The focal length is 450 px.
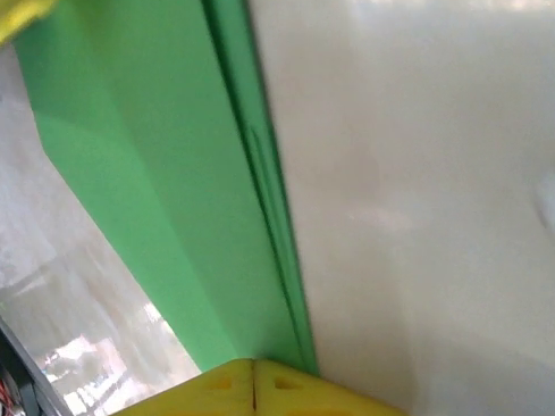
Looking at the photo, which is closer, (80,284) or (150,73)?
(150,73)

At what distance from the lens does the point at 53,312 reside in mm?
199

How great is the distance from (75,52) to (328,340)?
0.290 feet

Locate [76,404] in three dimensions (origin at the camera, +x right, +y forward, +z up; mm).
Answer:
(-106, 226, -103)

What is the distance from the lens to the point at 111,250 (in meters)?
0.129

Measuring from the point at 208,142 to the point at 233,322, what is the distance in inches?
1.52

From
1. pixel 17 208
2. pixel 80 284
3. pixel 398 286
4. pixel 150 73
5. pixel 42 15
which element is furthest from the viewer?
pixel 17 208

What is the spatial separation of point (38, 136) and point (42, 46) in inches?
1.40

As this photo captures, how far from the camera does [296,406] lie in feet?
0.233

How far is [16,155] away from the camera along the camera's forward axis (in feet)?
0.543

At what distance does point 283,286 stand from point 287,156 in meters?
0.024

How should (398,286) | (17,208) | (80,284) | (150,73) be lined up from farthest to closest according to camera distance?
(17,208) > (80,284) > (150,73) > (398,286)

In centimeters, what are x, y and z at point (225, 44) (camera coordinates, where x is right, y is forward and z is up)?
(-0.8, 7.0, 2.6)

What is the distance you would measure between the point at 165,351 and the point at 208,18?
9.2 cm

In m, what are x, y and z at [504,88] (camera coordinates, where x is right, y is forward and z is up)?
(0.023, 0.046, 0.012)

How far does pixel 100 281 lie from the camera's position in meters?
0.144

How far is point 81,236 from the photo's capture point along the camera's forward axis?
0.471 feet

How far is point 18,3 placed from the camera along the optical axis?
8.2cm

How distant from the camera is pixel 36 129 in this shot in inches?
5.54

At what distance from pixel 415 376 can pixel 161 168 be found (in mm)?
63

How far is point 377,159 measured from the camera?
5.9 cm

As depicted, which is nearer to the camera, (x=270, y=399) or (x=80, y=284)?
(x=270, y=399)
